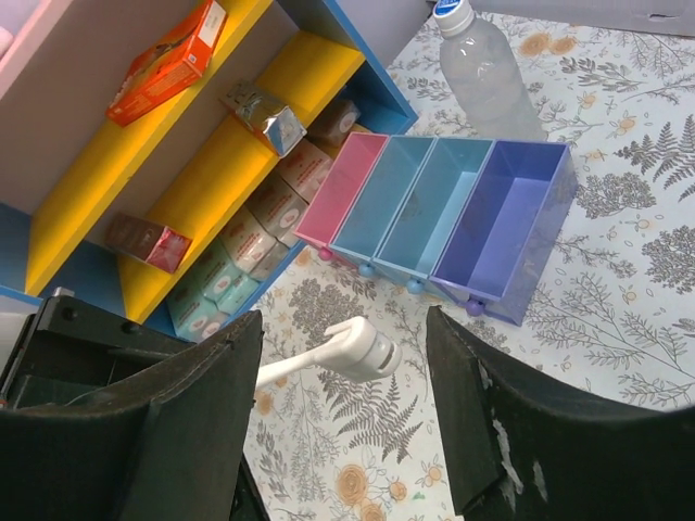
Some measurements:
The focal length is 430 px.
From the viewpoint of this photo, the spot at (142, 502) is 6.8 cm away.
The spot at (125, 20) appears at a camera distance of 55.4 cm.
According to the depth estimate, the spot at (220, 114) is 68.1 cm from the camera.
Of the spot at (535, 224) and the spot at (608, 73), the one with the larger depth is the spot at (608, 73).
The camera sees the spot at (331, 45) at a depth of 58.8 cm.
